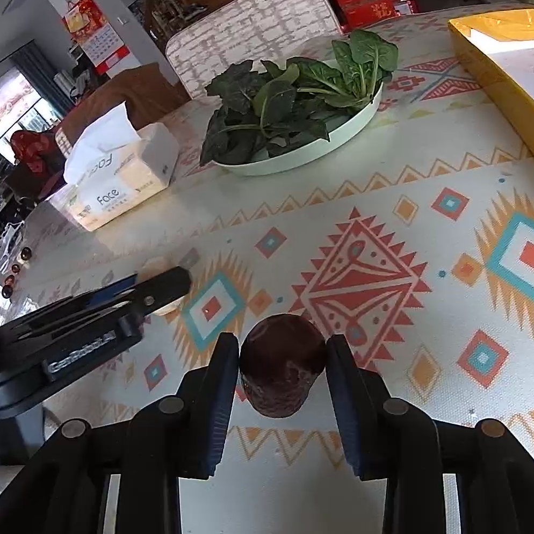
width of the dark fruit at (282, 357)? -> 3.0 cm
